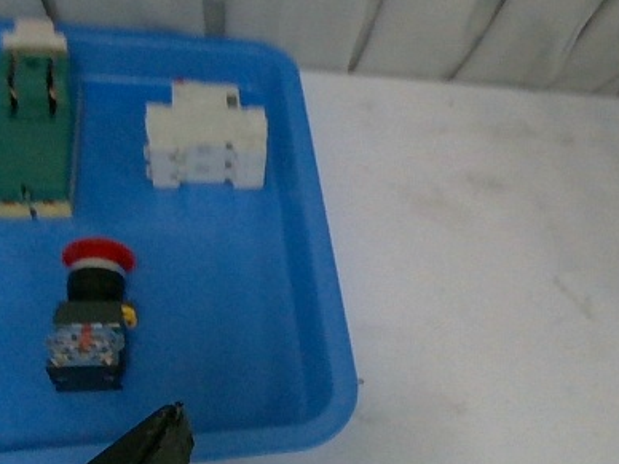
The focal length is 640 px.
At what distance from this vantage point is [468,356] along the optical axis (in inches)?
15.08

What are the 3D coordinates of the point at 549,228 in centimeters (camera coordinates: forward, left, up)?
(46.7, -18.2, 0.3)

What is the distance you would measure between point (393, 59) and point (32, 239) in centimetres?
30.6

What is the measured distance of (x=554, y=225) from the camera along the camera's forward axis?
470mm

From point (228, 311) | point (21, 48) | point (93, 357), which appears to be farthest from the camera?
point (21, 48)

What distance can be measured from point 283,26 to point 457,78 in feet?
0.533

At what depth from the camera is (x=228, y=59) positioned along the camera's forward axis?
485mm

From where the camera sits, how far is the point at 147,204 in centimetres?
41.8

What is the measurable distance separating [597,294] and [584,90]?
0.232 meters

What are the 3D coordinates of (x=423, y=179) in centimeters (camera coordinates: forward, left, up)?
(47.7, -8.6, 3.9)

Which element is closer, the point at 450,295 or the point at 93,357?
the point at 93,357

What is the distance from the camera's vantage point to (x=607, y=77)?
1.838 feet

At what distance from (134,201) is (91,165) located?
0.041 meters

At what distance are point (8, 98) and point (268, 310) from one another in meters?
0.203

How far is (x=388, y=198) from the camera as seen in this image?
45.7 centimetres

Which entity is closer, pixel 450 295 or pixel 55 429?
pixel 55 429

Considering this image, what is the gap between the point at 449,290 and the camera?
41.3 cm

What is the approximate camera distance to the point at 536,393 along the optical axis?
0.374 meters

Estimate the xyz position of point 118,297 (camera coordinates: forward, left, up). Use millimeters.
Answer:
(343, 98, -35)

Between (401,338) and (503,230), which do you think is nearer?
(401,338)

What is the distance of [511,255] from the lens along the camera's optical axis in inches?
17.42

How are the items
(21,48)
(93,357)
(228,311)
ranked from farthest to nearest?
(21,48) → (228,311) → (93,357)
